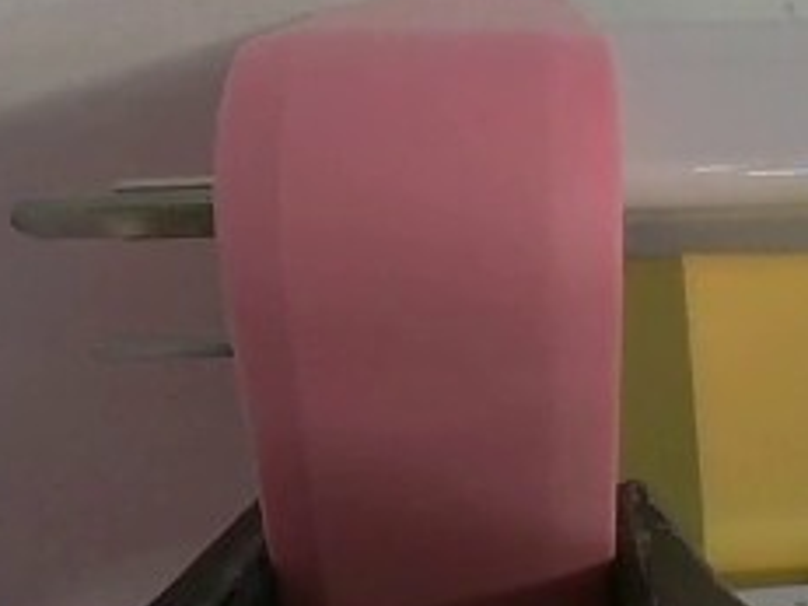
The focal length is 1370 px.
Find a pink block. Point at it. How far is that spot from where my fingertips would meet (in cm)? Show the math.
Where the fingertips would meet: at (461, 496), depth ≈ 14.8 cm
Pink block: at (417, 138), depth ≈ 10.3 cm
Forward = object depth - fingertip depth = 10.3 - 14.8 = -4.5 cm
Right of the fingertips ≈ -0.1 cm
Down from the fingertips ≈ -3.4 cm
Straight-line distance = √(forward² + right² + down²) = √((-4.5)² + (-0.1)² + (-3.4)²) = 5.6 cm
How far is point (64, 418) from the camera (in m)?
0.193
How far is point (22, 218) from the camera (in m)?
0.183
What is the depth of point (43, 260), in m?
0.190
